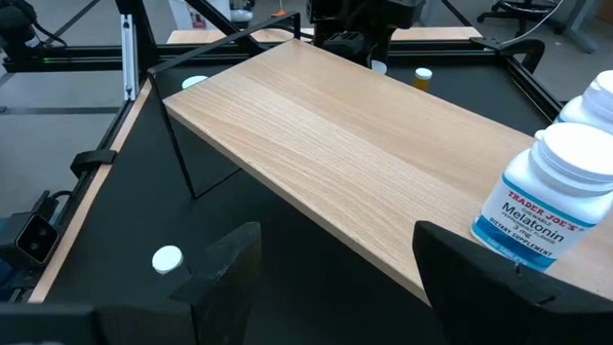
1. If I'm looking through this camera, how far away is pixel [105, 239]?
38.7 centimetres
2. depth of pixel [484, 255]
7.9 centimetres
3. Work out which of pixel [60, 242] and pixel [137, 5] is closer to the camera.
pixel [60, 242]
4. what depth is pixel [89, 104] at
202.1 centimetres
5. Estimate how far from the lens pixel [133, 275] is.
35.5 centimetres
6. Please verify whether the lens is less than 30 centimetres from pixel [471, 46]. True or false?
false
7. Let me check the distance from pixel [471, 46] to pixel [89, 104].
213.4 centimetres
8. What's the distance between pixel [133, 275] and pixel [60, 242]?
10.9 centimetres
